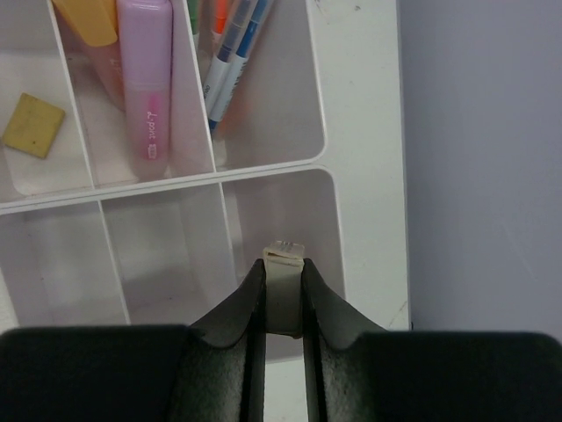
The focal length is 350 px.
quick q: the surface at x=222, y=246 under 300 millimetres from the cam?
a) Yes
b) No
a)
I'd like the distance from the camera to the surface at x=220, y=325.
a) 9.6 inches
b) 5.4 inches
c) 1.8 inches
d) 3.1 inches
d)
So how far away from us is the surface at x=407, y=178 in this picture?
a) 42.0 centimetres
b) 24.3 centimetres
a)
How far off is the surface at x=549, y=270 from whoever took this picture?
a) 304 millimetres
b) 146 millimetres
a)
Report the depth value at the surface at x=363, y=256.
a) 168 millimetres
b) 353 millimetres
b)
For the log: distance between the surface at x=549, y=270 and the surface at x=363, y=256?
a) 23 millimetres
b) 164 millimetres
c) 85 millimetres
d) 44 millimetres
b)
